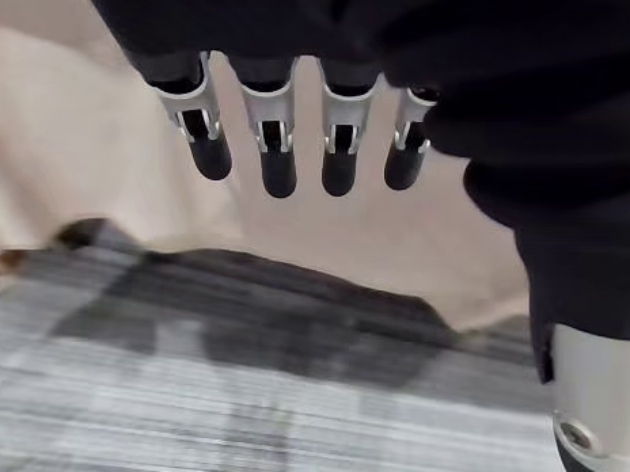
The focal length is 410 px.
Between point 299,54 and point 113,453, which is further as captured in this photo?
point 113,453

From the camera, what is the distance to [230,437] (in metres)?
0.50

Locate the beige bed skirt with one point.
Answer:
(37, 139)

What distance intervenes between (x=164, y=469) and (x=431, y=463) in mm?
335

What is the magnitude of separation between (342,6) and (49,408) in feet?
1.79

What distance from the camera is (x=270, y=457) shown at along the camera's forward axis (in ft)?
1.64

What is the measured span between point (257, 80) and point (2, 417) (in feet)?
1.68

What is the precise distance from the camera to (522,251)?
2.78 inches

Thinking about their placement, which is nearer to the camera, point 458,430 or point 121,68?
point 121,68

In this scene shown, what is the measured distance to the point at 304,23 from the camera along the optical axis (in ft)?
0.24

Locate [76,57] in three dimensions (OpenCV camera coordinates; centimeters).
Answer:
(-12.6, -9.5, 23.8)

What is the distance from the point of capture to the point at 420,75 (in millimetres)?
60

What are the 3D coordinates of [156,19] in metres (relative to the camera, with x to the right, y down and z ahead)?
(-0.029, -0.040, 0.080)

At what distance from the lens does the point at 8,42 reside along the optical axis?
237mm

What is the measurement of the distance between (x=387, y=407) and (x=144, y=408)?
0.30 metres

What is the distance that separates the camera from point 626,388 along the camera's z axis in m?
0.07

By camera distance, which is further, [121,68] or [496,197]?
[121,68]

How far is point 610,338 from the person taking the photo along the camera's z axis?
0.06m
